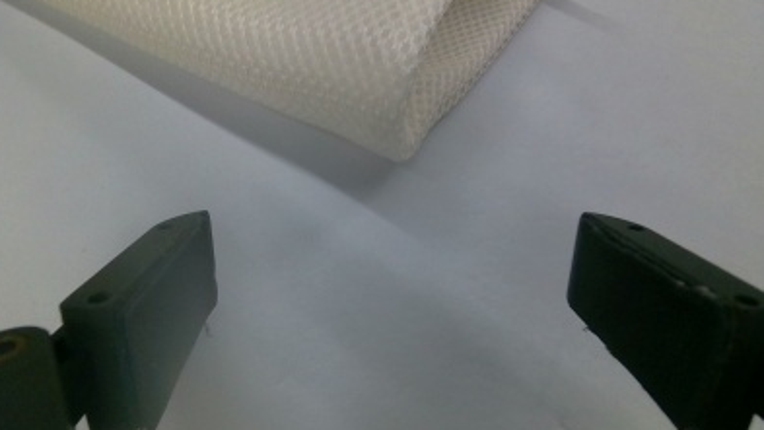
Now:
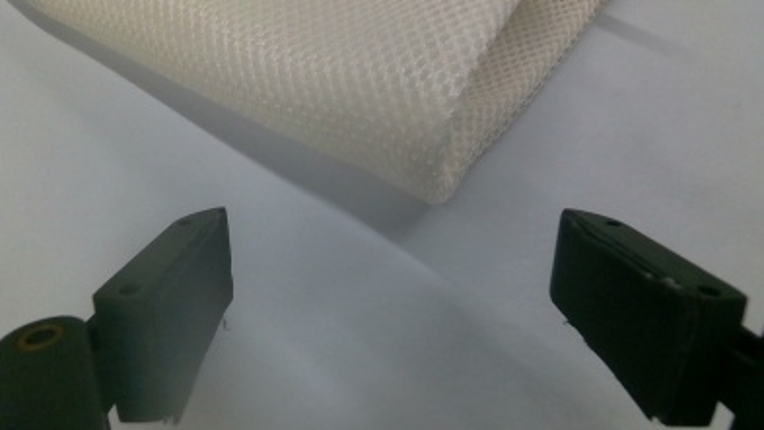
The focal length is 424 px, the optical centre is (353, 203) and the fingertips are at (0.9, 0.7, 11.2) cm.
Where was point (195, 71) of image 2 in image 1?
[160, 34]
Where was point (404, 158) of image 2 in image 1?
[368, 114]
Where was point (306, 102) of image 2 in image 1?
[272, 62]
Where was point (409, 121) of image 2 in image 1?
[371, 77]
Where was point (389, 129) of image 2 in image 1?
[353, 86]
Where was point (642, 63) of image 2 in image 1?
[586, 38]
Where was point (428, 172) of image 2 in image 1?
[391, 126]
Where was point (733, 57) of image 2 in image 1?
[665, 35]
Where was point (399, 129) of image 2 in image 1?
[362, 86]
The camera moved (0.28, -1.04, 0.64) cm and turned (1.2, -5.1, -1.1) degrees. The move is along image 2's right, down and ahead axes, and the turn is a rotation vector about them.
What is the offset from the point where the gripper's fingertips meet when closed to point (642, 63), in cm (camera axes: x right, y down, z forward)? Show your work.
In image 1: (586, 38)
Lens distortion: small
Without the rotation = (586, 38) rotated by (-1.2, 5.1, 1.1) degrees = (639, 44)
Shift in y = 44 − 63 = -19 px
Pixels from centre = 44 − 203 = -159 px
Depth = (focal length × move down − pixels from centre × move ahead) / shift = (424 × (-1.04) − (-159) × 0.64) / (-19) = (-440.96 − (-101.76)) / (-19) = -339.2 / (-19) = 17.9 cm
Right of the camera ≈ 12.4 cm
Down from the camera ≈ -6.0 cm
From the fingertips = (right, down, depth) − fingertips = (12.4, -6.0, 17.9) − (0.9, 0.7, 11.2) = (11.5, -6.7, 6.7) cm
Is that point where the fingertips would close? no
